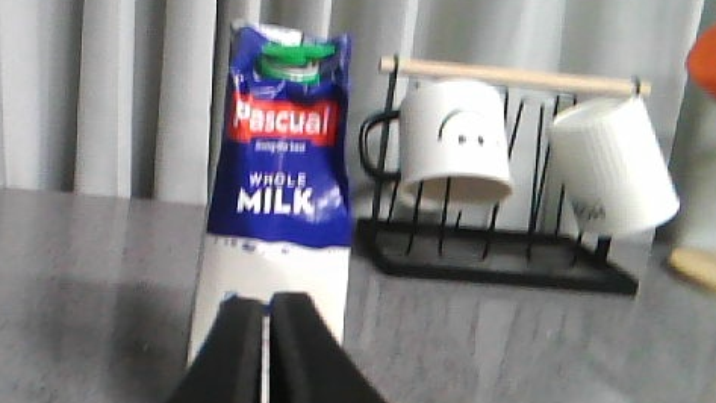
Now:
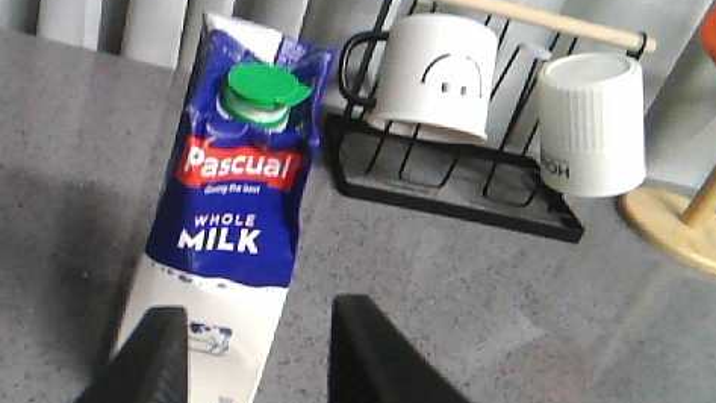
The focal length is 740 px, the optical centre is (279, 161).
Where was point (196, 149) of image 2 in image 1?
[241, 103]
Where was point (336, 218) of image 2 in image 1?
[387, 290]
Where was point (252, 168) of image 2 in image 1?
[295, 126]
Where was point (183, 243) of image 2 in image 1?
[242, 205]
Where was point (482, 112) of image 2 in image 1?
[503, 160]
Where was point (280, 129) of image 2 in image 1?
[315, 83]
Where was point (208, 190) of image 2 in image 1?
[258, 146]
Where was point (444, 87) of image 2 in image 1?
[461, 139]
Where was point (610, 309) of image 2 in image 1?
[689, 336]
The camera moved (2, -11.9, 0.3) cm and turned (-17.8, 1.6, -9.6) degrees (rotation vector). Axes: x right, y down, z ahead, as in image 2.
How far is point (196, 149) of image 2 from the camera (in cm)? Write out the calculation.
Match in image 1: (241, 103)
Lens distortion: small
Without the rotation = (241, 103) rotated by (17.8, -1.6, 9.6) degrees = (248, -149)
Shift in y = -149 − 149 = -298 px
Pixels from centre = -149 − 161 = -310 px
Depth = (focal length × move down − pixels from centre × move ahead) / shift = (740 × (-11.9) − (-310) × 0.3) / (-298) = (-8806 − (-93)) / (-298) = -8713 / (-298) = 29.2 cm
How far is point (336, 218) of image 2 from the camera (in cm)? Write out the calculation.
Match in image 1: (387, 290)
Lens distortion: small
Without the rotation = (387, 290) rotated by (17.8, -1.6, 9.6) degrees = (362, 74)
Shift in y = 74 − 218 = -144 px
Pixels from centre = 74 − 161 = -87 px
Depth = (focal length × move down − pixels from centre × move ahead) / shift = (740 × (-11.9) − (-87) × 0.3) / (-144) = (-8806 − (-26.1)) / (-144) = -8779.9 / (-144) = 61.0 cm
